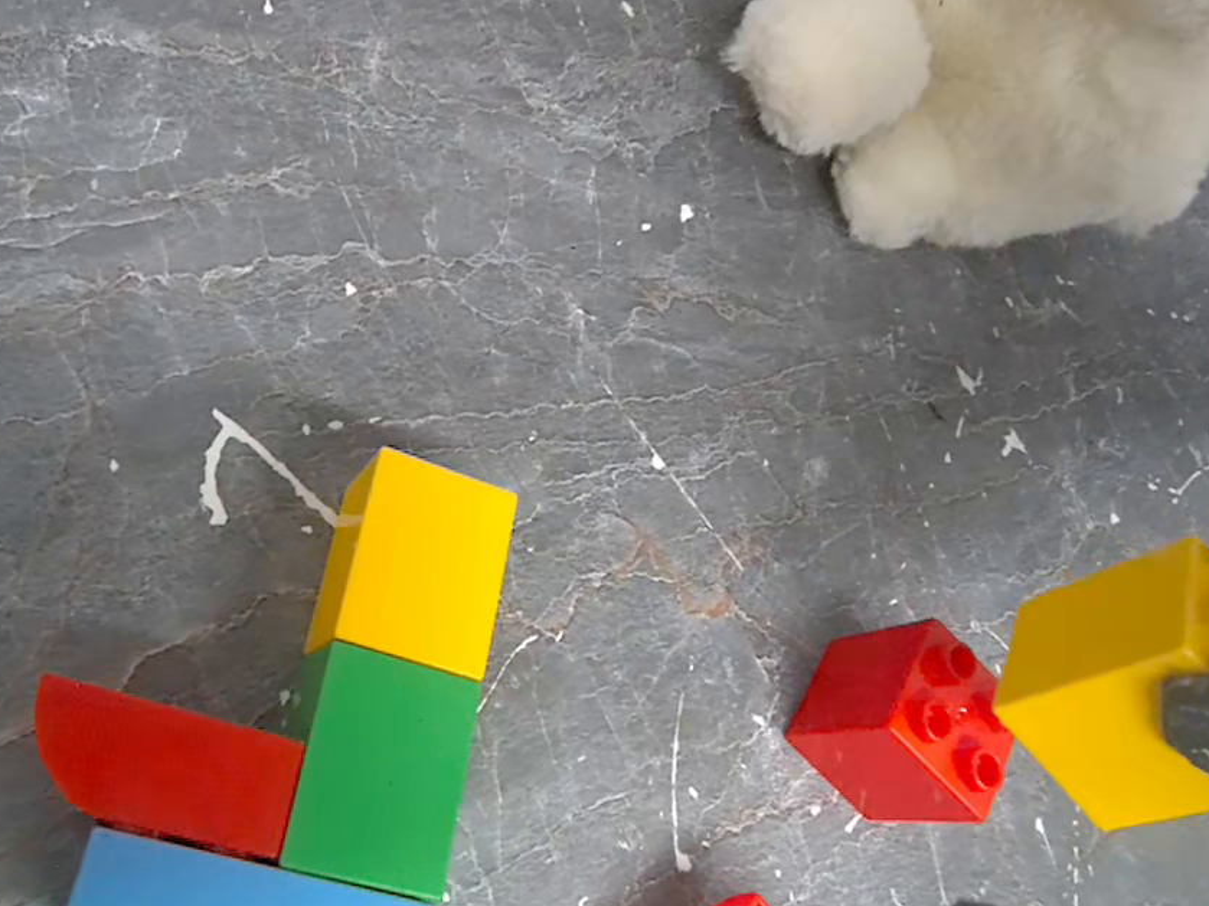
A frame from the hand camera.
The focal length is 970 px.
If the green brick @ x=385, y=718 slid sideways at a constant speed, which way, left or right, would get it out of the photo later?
Right.
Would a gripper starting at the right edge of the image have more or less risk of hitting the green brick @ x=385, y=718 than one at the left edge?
Less.
